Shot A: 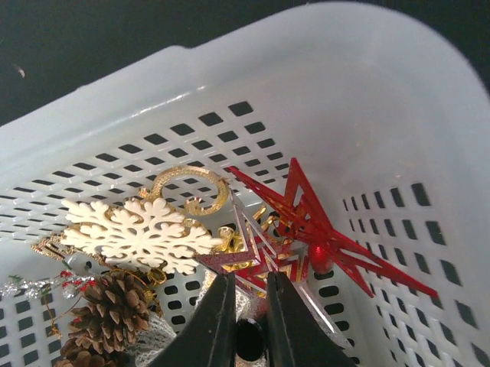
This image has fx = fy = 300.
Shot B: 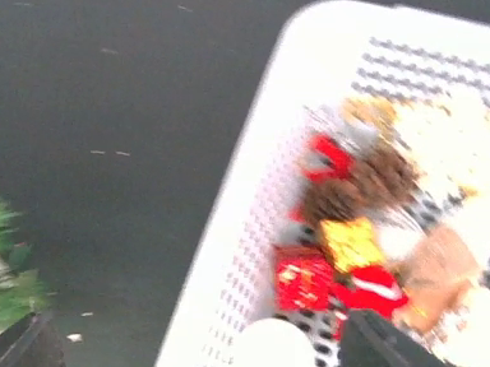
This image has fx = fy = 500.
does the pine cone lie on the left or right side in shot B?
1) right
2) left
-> 1
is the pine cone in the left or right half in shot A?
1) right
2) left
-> 2
